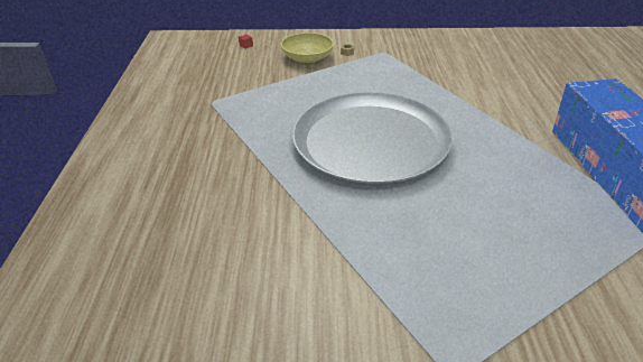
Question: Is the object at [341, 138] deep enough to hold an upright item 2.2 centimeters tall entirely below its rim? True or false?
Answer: false

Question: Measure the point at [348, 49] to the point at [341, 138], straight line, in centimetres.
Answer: 29.2 centimeters

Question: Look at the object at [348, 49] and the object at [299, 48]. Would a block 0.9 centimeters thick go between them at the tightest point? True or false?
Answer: true

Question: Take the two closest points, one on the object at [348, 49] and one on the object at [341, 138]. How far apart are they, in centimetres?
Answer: 18.1 centimeters

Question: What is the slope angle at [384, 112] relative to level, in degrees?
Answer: 1°

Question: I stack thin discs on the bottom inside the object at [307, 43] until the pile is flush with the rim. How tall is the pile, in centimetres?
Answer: 2.7 centimeters

